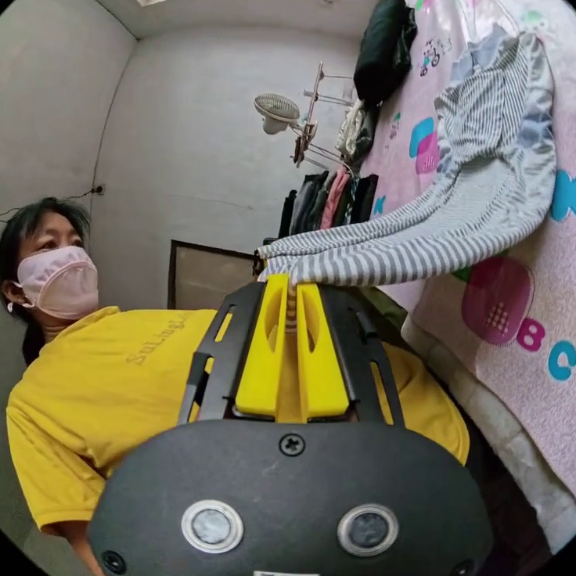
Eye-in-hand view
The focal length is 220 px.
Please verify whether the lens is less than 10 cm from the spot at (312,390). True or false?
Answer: True
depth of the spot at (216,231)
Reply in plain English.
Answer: Its depth is about 222 cm.
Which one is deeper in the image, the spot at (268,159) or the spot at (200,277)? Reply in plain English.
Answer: The spot at (200,277) is further.
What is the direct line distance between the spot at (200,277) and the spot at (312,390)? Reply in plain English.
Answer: About 258 cm.
